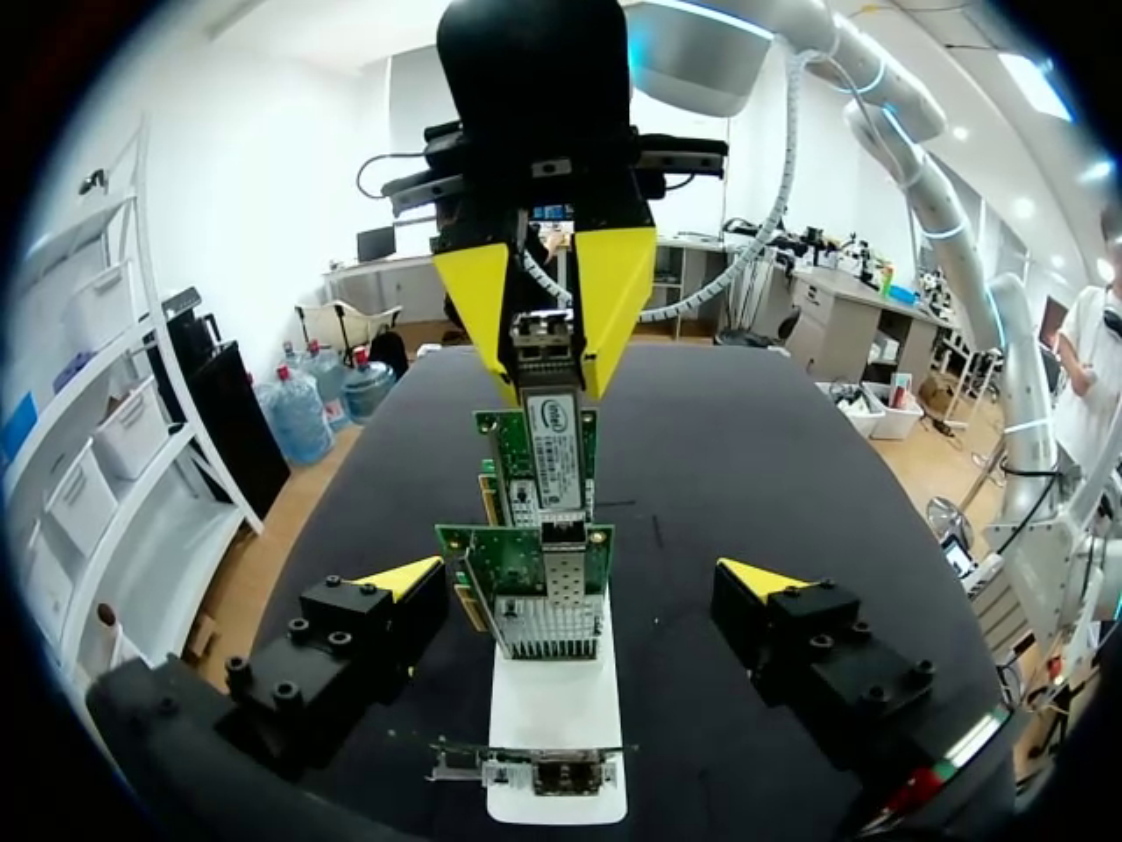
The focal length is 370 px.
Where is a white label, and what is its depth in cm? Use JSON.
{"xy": [551, 413], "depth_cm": 10.5}
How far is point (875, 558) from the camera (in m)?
0.26
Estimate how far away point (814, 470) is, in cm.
36.3
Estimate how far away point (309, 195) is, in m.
1.64
